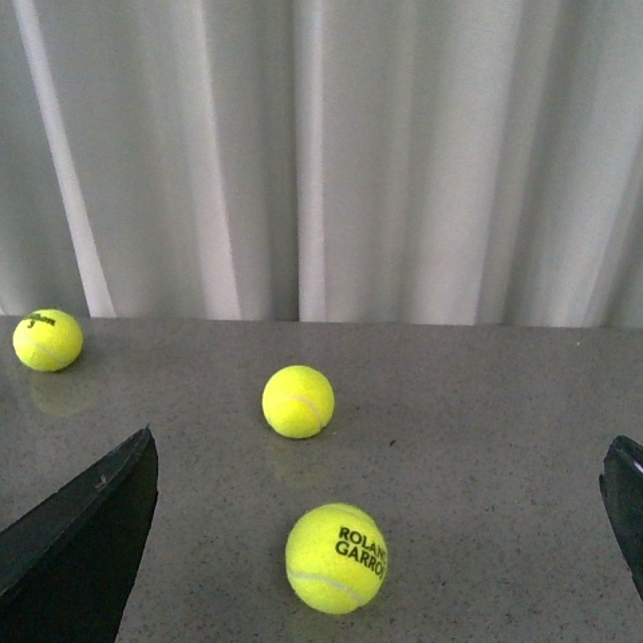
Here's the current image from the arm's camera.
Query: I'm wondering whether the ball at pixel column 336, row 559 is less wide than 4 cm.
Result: no
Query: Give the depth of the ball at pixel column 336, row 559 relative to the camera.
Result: Somewhere near 13.0 in.
